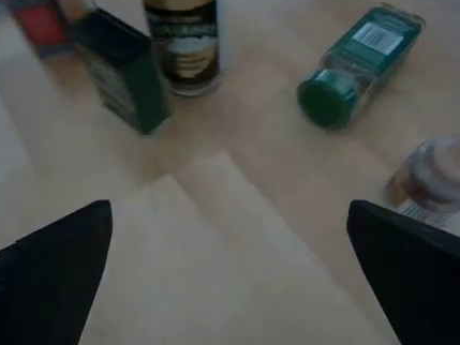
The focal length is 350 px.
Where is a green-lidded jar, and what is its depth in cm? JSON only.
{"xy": [359, 62], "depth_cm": 24.8}
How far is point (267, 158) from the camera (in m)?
0.26
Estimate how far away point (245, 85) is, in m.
0.30
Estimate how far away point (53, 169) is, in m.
0.28
